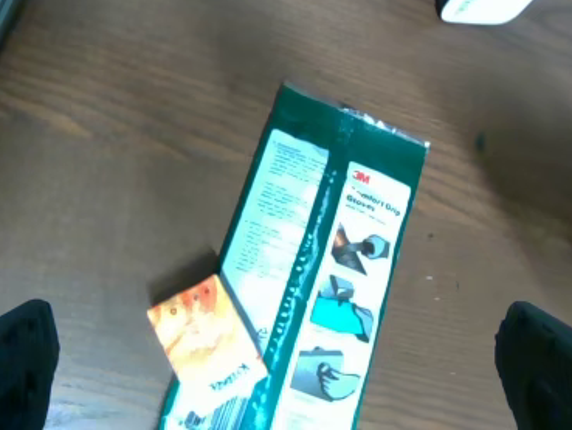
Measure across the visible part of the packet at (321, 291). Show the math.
True size ~ 13.6 cm
Endpoints: (221, 255), (383, 314)
Apparent size = sqrt((383 - 221)**2 + (314 - 255)**2) = 172 px
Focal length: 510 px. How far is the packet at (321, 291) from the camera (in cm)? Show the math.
Depth = focal length * true size / apparent size = 510 * 13.6 / 172 = 40.3 cm
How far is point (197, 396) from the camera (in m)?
0.32
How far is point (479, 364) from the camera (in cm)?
41.3
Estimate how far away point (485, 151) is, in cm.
47.4
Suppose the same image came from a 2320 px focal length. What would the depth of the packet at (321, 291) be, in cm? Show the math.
Depth = focal length * true size / apparent size = 2320 * 13.6 / 172 = 183.4 cm
